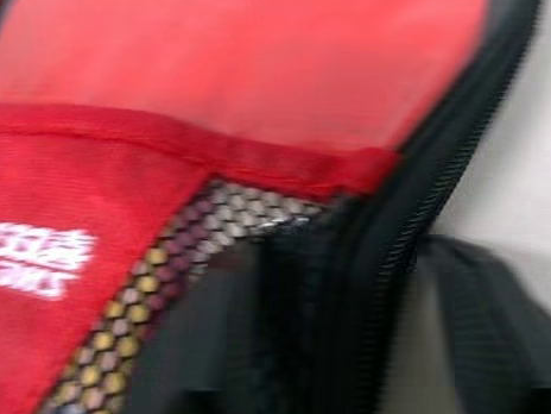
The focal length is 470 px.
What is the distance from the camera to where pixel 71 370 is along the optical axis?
3.82 inches

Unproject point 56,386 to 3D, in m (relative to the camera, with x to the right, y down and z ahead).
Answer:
(-0.045, 0.037, 0.097)

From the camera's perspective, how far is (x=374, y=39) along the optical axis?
106 mm

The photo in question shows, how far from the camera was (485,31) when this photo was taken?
0.10 m

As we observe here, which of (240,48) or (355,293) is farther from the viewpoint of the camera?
(240,48)

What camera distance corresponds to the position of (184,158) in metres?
0.11

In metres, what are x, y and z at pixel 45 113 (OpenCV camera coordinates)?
(-0.063, -0.025, 0.130)

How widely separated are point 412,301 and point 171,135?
6.6 cm

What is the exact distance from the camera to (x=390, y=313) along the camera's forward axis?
8.9 centimetres

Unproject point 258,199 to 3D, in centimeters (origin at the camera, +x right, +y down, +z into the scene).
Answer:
(-0.4, -0.2, 10.1)

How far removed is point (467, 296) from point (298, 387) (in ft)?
0.12

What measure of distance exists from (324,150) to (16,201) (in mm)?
83

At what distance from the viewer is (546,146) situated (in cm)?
10.1

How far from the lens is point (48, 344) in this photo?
101mm

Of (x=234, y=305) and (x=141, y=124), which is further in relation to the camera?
(x=141, y=124)

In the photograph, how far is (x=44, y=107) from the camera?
0.13 m

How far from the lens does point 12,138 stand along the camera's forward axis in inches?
5.30

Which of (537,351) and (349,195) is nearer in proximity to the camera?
(537,351)

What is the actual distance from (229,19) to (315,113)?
0.04m

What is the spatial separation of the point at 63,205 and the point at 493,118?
101 millimetres
